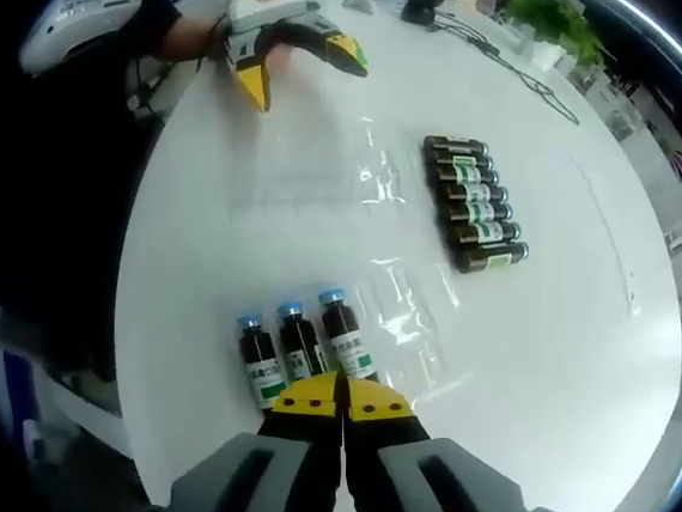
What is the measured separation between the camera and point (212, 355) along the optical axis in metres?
0.135

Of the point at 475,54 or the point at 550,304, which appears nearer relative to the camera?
the point at 550,304

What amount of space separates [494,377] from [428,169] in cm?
17.6

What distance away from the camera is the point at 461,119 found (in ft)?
0.788

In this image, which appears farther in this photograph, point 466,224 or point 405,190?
point 405,190

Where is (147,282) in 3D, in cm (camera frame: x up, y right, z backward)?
(-2.0, -14.2, -14.6)

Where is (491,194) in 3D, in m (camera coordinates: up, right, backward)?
(0.051, 0.124, -0.180)

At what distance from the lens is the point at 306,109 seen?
8.65 inches

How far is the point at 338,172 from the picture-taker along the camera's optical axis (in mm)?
192

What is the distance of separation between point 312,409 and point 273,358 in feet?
0.196

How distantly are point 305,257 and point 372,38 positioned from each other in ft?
1.346

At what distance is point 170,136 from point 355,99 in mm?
201

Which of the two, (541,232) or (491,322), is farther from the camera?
(541,232)

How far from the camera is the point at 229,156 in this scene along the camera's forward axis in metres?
0.192

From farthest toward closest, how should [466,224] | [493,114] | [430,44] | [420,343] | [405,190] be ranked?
[430,44], [493,114], [405,190], [466,224], [420,343]

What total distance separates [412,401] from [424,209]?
137mm

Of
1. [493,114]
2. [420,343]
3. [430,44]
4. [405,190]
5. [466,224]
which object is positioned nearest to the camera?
[420,343]

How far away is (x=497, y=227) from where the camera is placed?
166 mm

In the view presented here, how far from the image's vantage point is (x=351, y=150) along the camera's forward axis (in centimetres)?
20.2

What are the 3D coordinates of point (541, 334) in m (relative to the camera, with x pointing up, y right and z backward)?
(-0.066, 0.164, -0.154)

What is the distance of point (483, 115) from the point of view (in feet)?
0.829

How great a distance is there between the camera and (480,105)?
0.261 metres

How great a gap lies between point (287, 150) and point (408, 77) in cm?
20.9
